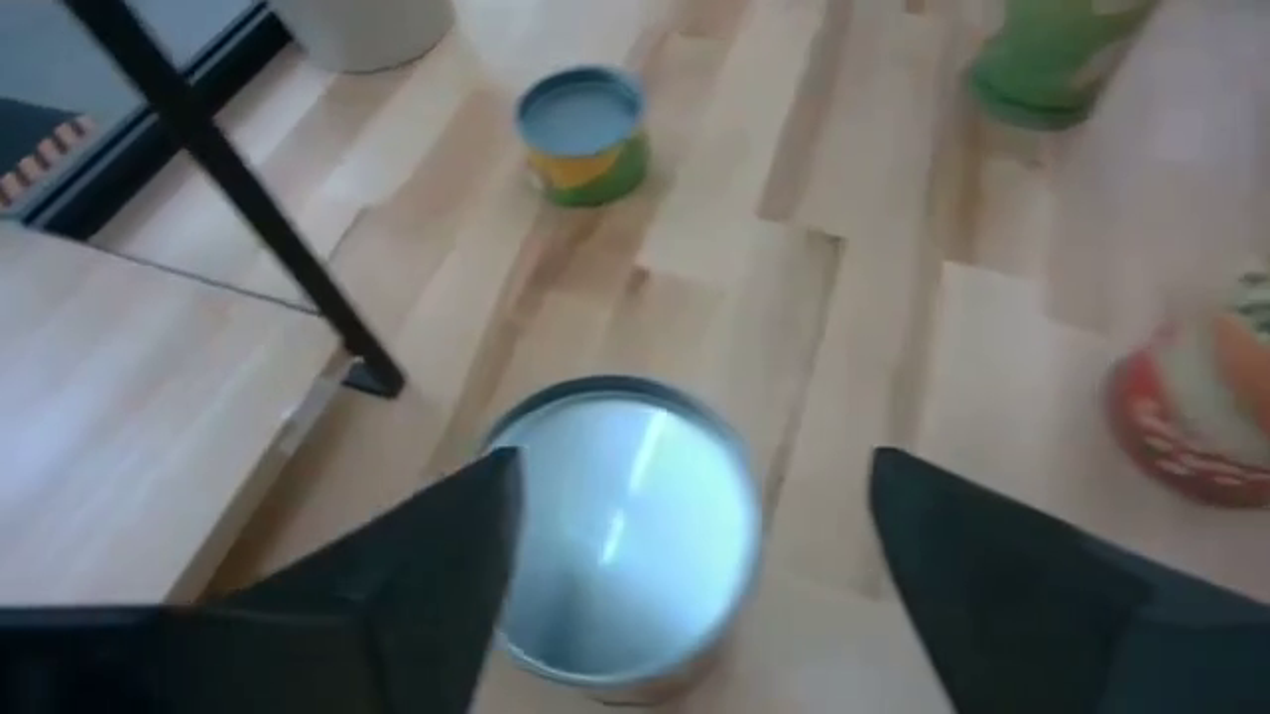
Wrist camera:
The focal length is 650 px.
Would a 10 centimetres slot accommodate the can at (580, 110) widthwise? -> yep
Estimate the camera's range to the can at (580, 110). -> 30.7 centimetres
